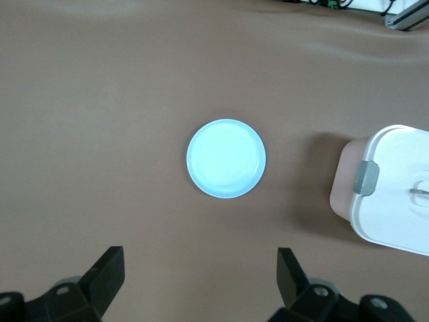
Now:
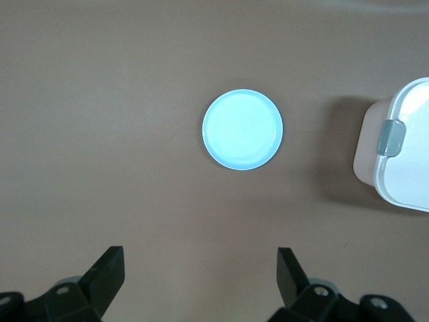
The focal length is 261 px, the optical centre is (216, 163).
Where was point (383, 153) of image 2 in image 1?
[358, 191]
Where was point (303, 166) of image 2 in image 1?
[283, 197]
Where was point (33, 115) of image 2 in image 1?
[8, 127]
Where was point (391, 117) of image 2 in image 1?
[366, 159]
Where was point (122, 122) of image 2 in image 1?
[104, 142]
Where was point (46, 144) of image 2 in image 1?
[19, 159]
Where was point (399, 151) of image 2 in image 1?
[373, 191]
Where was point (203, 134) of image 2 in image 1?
[187, 160]
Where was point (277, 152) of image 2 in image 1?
[259, 182]
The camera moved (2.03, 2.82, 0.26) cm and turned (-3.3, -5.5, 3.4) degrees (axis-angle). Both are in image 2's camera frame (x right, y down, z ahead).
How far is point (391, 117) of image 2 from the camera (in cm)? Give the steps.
Same point in image 1: (366, 159)
Lens distortion: small
Corrected for the turn = (366, 159) rotated by (3.3, 5.5, -3.4) degrees = (401, 133)
Disparity in y = 133 - 117 = 16 px
Pixels from centre = 133 - 163 = -30 px
Depth = (focal length * move down - pixels from centre * move ahead) / disparity = (261 * 2.82 - (-30) * 0.26) / 16 = (736.02 - (-7.8)) / 16 = 743.82 / 16 = 46.5 cm
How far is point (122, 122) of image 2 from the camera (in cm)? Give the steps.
Same point in image 1: (104, 142)
Lens distortion: small
Corrected for the turn = (104, 142) rotated by (3.3, 5.5, -3.4) degrees = (131, 134)
Disparity in y = 134 - 122 = 12 px
Pixels from centre = 134 - 163 = -29 px
Depth = (focal length * move down - pixels from centre * move ahead) / disparity = (261 * 2.82 - (-29) * 0.26) / 12 = (736.02 - (-7.54)) / 12 = 743.56 / 12 = 62.0 cm
